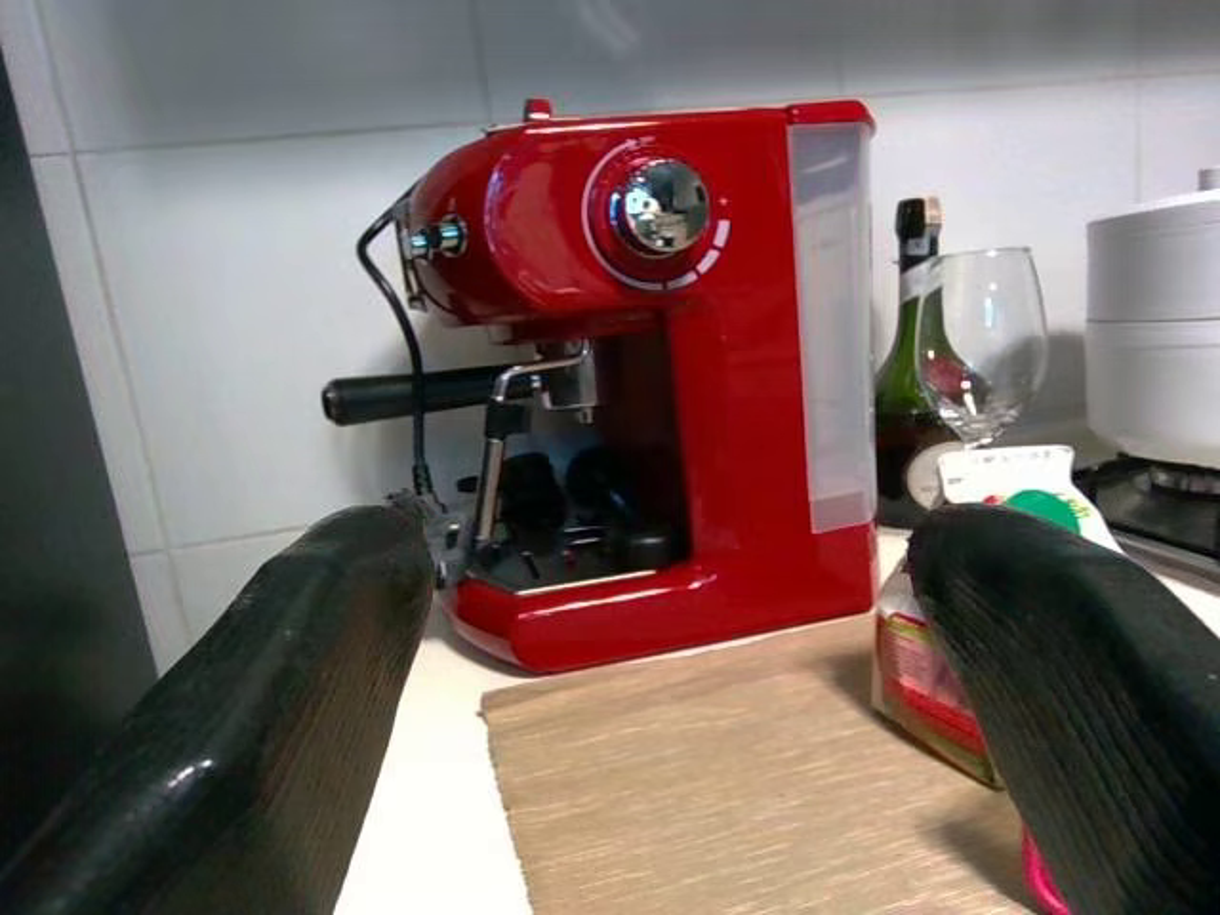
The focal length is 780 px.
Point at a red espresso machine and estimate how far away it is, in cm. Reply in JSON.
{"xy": [649, 363], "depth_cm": 43.0}
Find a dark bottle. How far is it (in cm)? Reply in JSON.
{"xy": [915, 288], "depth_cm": 57.3}
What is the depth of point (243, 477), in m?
0.57
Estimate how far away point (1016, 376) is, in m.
0.49
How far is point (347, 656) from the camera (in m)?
0.07
